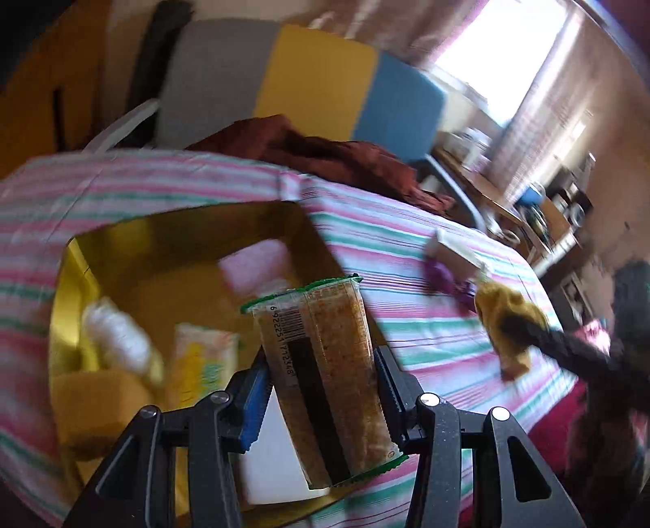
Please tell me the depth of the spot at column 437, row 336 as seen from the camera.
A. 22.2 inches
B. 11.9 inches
B

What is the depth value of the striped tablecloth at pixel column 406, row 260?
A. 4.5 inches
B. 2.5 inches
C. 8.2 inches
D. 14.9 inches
D

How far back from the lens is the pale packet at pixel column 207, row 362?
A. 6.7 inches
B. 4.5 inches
A

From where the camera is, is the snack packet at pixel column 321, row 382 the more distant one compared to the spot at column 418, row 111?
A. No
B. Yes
A

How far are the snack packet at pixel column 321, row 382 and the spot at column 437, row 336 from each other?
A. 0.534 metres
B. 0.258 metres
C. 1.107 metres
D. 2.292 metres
B

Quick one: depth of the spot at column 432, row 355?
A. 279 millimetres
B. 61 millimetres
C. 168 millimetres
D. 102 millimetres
A

